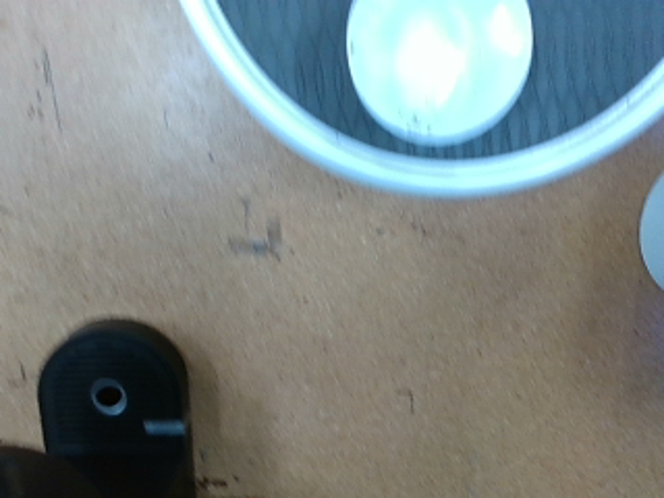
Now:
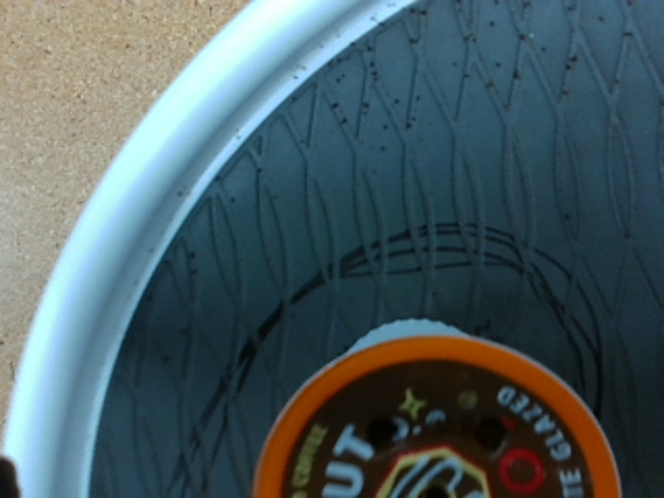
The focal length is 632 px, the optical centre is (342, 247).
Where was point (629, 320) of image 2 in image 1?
out of view
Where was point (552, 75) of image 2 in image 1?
out of view
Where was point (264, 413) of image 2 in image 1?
out of view
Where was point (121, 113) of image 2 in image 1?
out of view
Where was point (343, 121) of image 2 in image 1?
out of view
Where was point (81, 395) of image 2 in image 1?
out of view
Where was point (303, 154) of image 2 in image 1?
out of view
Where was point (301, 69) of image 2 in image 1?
out of view
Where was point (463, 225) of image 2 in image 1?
out of view
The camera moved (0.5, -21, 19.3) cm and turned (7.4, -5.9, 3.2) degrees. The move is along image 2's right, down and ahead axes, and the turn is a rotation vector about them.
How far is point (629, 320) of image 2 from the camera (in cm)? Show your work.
Match in image 1: out of view, so can't triangulate
Estimated depth ≈ 12.8 cm
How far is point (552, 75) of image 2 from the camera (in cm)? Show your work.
Match in image 1: out of view, so can't triangulate
Estimated depth ≈ 12.4 cm
